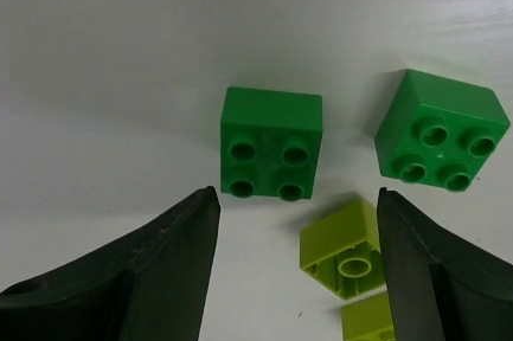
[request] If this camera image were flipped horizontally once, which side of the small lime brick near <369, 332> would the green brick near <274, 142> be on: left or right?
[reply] Right
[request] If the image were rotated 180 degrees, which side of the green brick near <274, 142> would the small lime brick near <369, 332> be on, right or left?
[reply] Left
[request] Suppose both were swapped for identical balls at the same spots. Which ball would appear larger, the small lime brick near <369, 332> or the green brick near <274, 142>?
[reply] The green brick
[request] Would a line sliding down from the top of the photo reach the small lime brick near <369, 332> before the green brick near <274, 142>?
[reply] No
